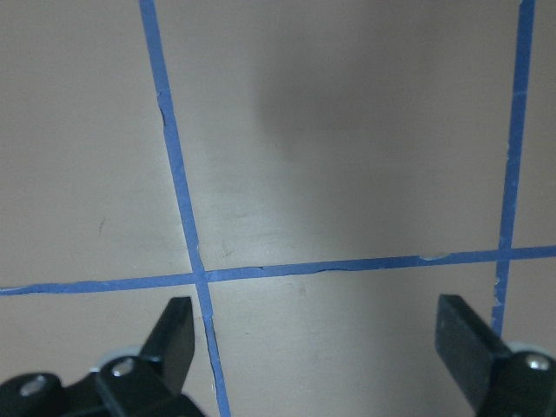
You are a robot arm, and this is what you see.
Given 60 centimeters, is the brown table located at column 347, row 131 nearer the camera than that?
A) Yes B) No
A) Yes
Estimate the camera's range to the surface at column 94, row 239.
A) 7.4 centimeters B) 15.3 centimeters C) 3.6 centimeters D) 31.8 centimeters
D) 31.8 centimeters
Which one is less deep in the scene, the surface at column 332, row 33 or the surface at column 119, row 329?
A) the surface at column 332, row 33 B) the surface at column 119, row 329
A) the surface at column 332, row 33
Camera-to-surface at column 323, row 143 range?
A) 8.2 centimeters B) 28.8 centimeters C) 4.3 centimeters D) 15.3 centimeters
B) 28.8 centimeters
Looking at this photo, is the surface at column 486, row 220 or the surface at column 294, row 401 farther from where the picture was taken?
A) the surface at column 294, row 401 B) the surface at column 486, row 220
A) the surface at column 294, row 401
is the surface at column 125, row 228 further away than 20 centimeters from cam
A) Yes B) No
A) Yes
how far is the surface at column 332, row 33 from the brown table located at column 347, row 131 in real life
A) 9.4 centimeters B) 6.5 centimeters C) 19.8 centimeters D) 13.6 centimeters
B) 6.5 centimeters
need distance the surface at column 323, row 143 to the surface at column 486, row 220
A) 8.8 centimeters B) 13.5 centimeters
B) 13.5 centimeters
